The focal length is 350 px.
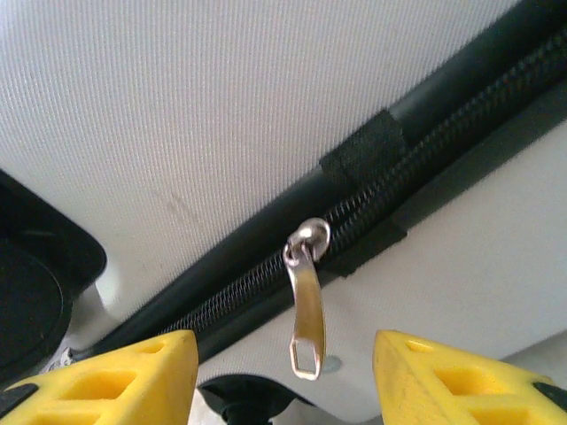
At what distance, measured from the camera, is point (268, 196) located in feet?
0.489

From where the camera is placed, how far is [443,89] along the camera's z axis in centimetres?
12.2

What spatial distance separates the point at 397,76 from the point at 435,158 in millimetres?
33

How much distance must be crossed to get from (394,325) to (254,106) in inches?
5.16

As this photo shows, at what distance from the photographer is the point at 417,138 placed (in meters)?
0.128

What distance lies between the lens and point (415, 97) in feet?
0.410

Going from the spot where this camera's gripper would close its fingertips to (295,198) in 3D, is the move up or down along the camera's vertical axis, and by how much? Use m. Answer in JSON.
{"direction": "up", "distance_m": 0.043}

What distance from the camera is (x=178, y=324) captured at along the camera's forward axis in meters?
0.179

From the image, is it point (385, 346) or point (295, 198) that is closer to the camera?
point (385, 346)

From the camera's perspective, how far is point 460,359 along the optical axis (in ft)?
0.238

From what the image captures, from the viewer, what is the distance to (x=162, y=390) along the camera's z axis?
0.069m

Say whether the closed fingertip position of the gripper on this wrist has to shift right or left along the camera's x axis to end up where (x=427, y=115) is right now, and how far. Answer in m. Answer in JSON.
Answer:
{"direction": "right", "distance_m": 0.051}

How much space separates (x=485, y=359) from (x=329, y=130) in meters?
0.092

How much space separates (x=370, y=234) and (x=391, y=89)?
5.5 centimetres

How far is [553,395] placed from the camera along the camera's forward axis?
60 mm

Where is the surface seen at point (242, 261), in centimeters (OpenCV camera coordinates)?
(-1.9, 2.1, 16.0)

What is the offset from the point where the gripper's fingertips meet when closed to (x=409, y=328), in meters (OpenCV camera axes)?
(0.066, 0.024, 0.090)

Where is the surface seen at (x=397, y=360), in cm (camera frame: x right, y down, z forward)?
(2.5, 3.2, 7.7)

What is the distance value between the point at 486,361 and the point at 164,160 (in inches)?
4.98

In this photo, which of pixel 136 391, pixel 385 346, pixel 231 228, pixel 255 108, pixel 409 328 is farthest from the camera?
pixel 409 328

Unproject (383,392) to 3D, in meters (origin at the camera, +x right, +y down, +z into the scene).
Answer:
(0.025, 0.044, 0.087)

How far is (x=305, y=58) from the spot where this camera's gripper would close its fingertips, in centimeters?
9.6

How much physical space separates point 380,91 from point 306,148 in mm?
34

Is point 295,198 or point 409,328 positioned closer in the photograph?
point 295,198

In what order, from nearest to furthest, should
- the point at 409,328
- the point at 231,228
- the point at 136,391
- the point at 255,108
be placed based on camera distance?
the point at 136,391 → the point at 255,108 → the point at 231,228 → the point at 409,328

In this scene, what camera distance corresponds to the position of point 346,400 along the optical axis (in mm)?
208
